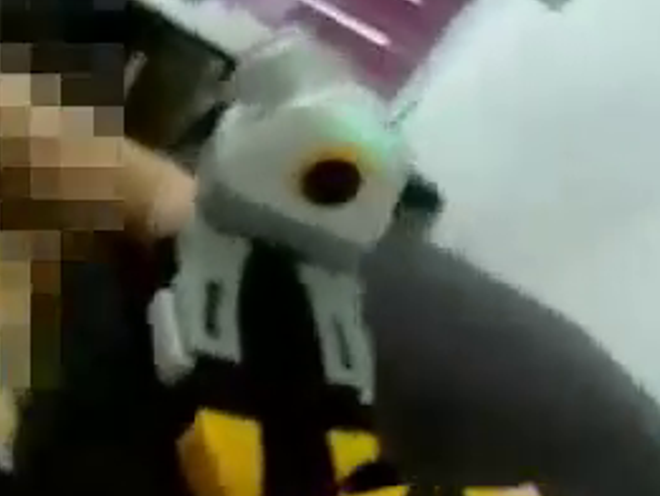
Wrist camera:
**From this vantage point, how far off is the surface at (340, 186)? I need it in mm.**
201 mm

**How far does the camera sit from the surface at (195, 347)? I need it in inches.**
6.9 in

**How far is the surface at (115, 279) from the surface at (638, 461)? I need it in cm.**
43.9 cm

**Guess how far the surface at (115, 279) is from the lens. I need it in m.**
0.259 m

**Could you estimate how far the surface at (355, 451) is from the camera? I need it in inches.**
7.1 in

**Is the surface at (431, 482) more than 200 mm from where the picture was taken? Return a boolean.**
true

